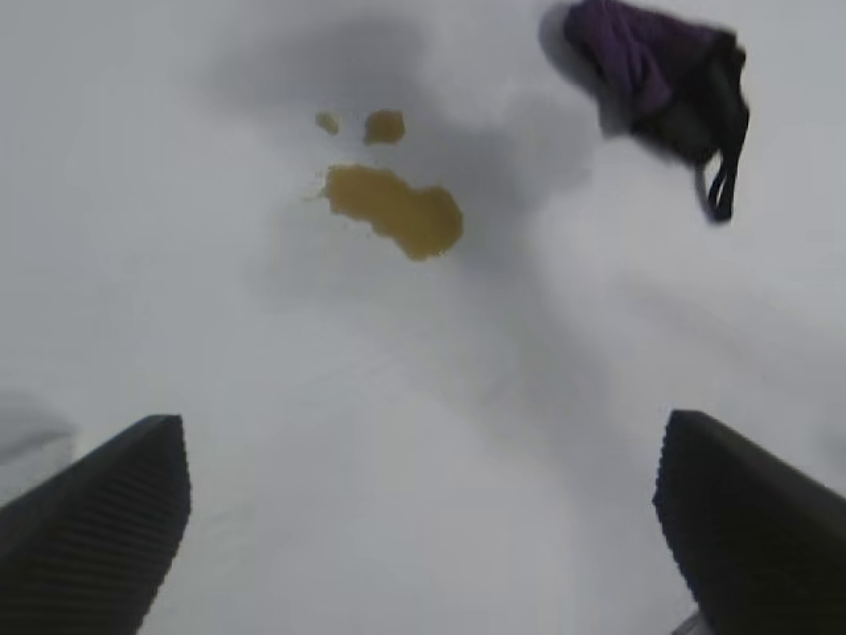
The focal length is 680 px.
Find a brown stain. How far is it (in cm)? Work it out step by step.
Position in the image: (394, 211)
Opposite edges: (328, 174), (458, 239)
Size in pixels = sqrt((458 - 328)^2 + (239 - 174)^2) = 145 px
Real size ≈ 7.4 cm
Depth = focal length * real size / size in pixels = 680 * 7.4 / 145 = 34.7 cm
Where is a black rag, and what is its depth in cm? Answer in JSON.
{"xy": [668, 80], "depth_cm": 36.3}
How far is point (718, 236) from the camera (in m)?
0.41
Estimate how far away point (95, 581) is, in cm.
9.2
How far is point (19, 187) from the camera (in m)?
0.29
